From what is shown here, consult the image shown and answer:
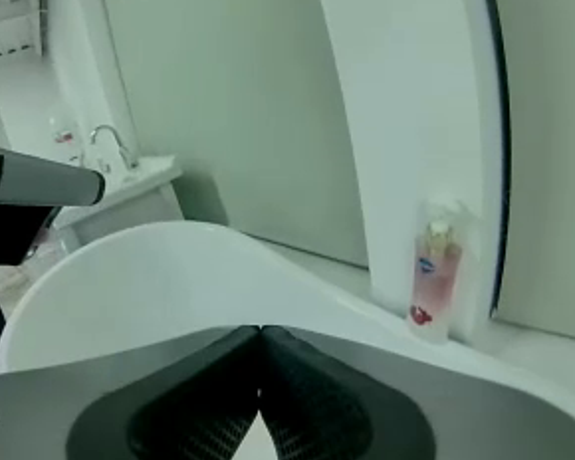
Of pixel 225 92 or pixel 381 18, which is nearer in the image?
pixel 381 18

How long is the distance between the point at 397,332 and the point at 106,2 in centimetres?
199.3

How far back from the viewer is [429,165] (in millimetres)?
392

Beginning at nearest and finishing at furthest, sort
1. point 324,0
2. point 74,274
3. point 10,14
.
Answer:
point 324,0
point 74,274
point 10,14

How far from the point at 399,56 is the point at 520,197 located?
1.025 ft

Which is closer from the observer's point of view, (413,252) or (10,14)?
(413,252)

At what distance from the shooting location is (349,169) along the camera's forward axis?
2.237 ft

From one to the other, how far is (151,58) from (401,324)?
53.13 inches

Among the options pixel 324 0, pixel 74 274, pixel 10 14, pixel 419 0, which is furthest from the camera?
pixel 10 14

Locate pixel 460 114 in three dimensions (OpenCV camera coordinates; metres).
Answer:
(0.216, -0.135, 0.327)

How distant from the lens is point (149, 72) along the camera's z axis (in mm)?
1166

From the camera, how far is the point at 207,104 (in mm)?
967

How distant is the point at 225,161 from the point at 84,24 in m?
1.277

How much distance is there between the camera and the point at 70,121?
7.282 ft

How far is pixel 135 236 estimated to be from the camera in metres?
0.863

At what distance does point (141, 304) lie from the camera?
2.784 feet

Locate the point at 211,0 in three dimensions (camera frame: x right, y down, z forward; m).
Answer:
(-0.217, -0.672, 0.707)

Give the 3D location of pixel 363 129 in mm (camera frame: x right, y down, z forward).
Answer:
(120, -152, 441)

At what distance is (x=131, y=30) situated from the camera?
1127 millimetres

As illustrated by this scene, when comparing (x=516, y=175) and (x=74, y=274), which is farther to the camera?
(x=74, y=274)

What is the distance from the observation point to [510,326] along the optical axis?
1.833 feet

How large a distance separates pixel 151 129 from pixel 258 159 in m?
0.859

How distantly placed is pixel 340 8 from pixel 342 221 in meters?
0.525
